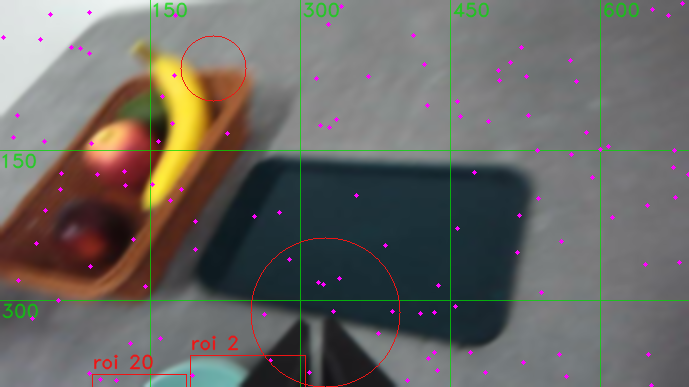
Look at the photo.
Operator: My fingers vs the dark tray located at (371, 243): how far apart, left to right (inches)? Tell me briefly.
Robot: 1.9 inches right, roughly.
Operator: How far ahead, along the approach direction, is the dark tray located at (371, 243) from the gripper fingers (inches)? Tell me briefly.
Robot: Something like 11.8 inches.
